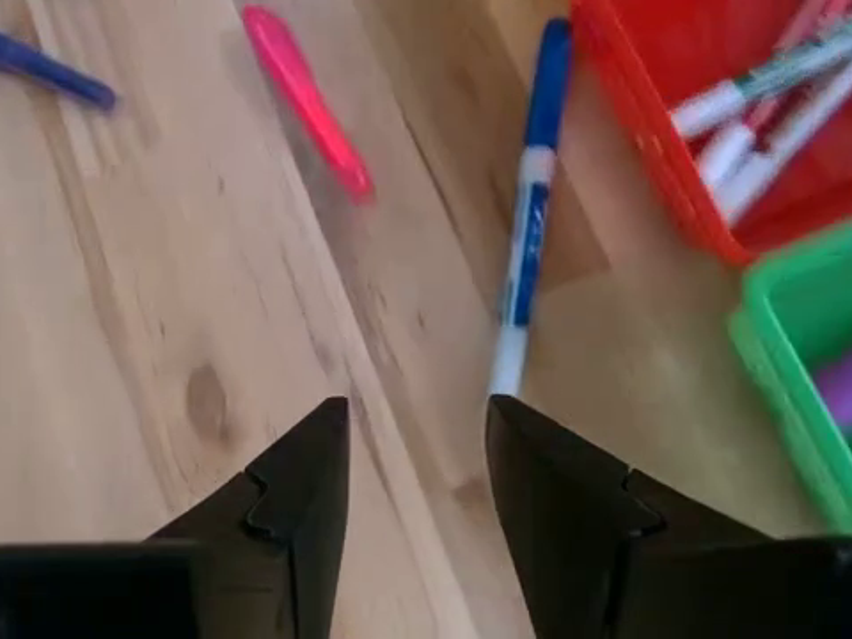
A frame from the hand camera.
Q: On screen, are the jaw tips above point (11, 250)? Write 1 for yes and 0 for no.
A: 0.
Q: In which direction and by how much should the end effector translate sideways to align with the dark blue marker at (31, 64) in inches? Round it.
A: Left by 6 inches.
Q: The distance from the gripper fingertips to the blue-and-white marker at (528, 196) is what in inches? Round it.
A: 4 inches.
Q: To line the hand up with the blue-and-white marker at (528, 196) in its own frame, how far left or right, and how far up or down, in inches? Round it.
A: You'd move 2 inches to the right and 1 inch up.
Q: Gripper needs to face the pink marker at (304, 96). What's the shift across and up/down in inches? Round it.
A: Left by 1 inch, up by 2 inches.
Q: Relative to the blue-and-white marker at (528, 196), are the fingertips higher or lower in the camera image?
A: The fingertips are lower in the camera image.
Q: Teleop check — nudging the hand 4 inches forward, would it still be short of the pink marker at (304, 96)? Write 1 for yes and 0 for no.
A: 1
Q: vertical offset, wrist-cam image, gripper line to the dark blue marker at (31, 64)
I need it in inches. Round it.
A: Up by 3 inches.
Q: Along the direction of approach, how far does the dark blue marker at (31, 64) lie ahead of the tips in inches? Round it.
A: 7 inches.
